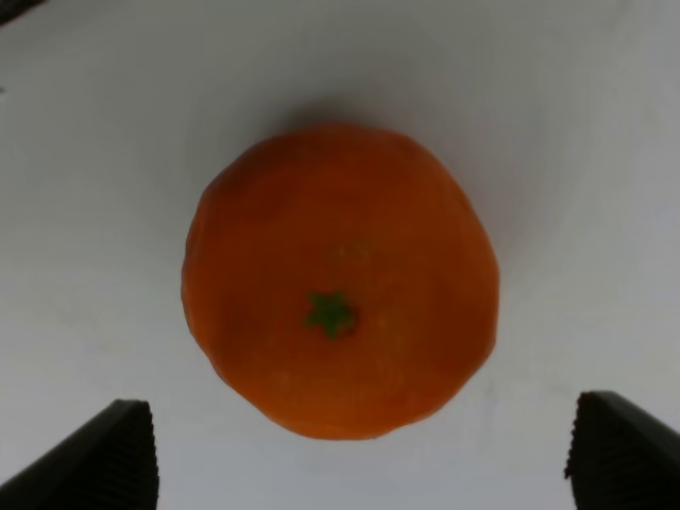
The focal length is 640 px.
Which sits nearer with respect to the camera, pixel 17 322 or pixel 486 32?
pixel 486 32

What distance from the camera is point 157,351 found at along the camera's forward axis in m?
0.196

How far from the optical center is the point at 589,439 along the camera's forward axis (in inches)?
4.48

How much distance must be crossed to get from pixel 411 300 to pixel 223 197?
4.5cm

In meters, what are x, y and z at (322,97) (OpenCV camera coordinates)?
(-0.006, -0.042, 0.168)

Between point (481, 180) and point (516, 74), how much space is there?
0.027 meters

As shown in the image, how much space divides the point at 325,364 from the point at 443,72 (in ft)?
0.267

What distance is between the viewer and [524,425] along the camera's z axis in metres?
0.192

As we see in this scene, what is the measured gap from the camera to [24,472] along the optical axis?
9.4cm

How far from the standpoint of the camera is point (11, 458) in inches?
8.39

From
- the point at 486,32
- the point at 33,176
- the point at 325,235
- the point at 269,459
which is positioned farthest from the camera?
the point at 269,459

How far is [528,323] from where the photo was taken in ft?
0.597

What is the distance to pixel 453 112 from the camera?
0.166m

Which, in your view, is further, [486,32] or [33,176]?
[33,176]

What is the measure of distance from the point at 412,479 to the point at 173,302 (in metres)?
0.091

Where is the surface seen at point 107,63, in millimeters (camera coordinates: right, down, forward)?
(-62, -52, 171)

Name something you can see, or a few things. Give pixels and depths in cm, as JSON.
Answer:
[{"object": "orange", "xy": [340, 278], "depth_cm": 12.8}]

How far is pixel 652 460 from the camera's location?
3.68 inches
